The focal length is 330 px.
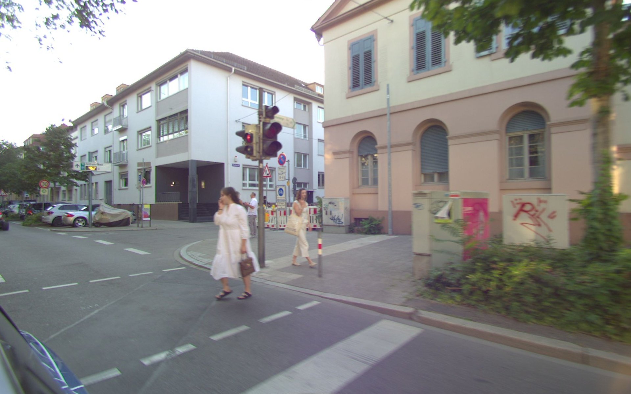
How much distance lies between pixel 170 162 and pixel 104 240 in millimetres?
10490

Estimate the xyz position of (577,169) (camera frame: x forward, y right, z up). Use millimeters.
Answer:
(8506, 6918, 656)

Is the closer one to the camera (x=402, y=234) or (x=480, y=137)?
(x=480, y=137)

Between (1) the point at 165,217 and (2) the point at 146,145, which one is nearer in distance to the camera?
(1) the point at 165,217

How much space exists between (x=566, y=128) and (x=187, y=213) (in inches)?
870

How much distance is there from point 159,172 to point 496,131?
22950 mm

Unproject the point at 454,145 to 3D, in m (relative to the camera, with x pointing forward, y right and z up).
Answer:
(10.53, 4.61, 1.58)

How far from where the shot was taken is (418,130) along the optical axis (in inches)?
448

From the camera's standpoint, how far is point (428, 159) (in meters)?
11.5

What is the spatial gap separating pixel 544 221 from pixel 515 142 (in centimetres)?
429

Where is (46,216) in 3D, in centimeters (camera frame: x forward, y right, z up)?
(2063, -1663, -128)

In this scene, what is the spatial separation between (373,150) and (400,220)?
298cm

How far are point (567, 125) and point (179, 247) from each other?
40.8 ft

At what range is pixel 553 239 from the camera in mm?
6602

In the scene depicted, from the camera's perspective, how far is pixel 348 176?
13.2m

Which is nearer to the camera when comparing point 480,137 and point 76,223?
point 480,137

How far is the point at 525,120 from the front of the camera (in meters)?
9.63

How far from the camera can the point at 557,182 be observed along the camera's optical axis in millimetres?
8761

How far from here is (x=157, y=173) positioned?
24.9 m

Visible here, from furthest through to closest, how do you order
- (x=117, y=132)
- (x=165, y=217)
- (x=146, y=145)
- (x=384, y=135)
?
(x=117, y=132)
(x=146, y=145)
(x=165, y=217)
(x=384, y=135)

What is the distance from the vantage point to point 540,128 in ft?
30.7

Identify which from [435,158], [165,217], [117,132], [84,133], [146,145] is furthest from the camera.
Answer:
[84,133]

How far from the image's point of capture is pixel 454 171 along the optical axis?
1053 cm
